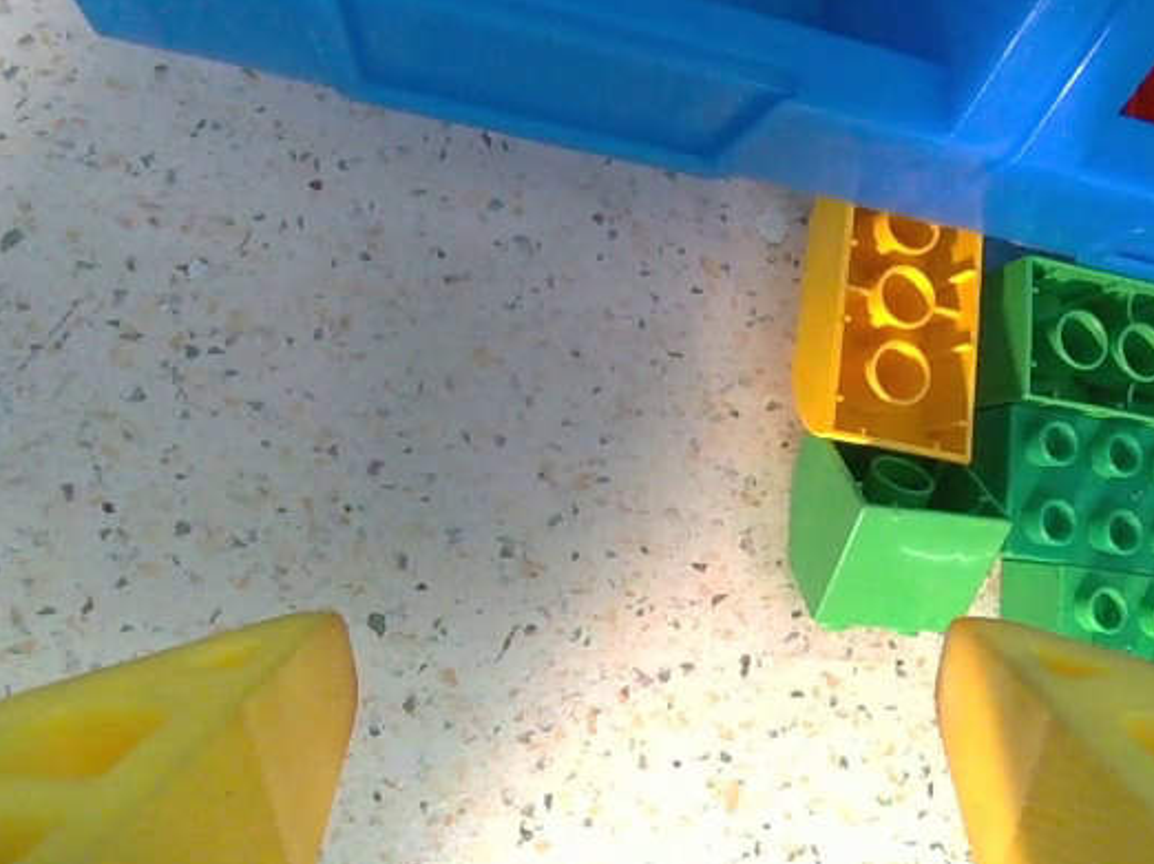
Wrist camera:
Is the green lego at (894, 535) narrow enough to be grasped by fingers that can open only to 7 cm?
yes
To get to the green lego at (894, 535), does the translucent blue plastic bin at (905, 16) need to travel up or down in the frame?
down
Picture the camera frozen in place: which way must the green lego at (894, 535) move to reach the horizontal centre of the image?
left
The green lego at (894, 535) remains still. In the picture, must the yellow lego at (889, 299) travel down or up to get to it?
down
